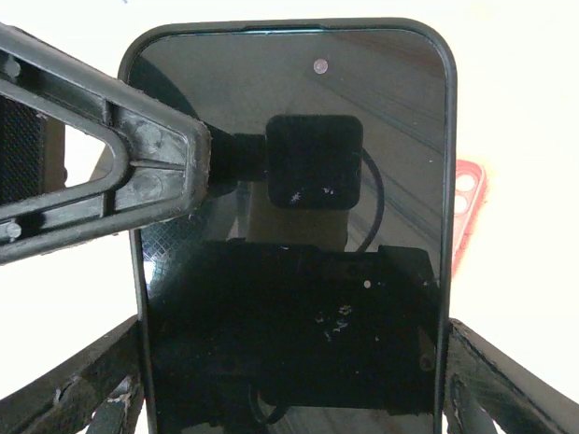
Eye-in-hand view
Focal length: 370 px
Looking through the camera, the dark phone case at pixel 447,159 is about 0.084 m away.
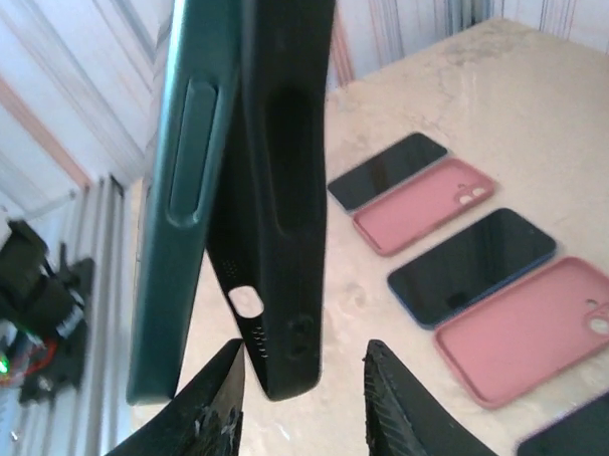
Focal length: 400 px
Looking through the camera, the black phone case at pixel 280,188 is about 0.072 m away.
